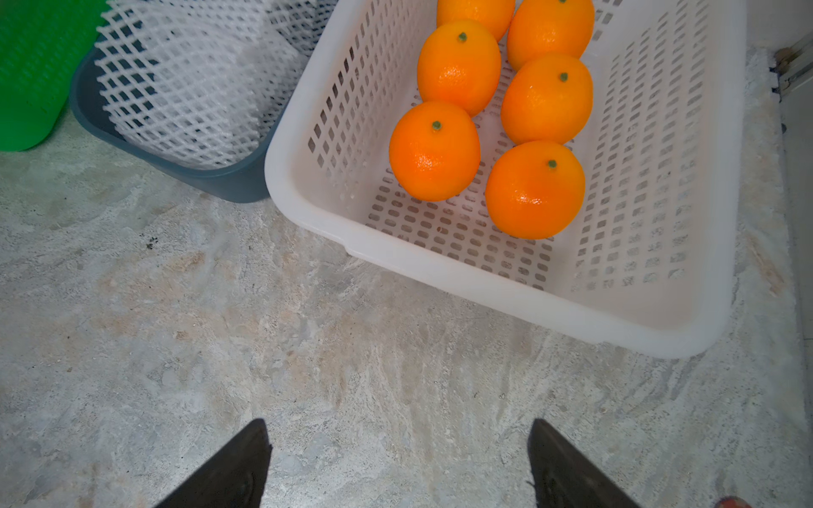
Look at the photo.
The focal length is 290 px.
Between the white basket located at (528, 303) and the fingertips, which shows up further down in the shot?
the fingertips
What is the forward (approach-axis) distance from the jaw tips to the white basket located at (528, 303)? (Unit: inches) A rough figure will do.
about 3 inches
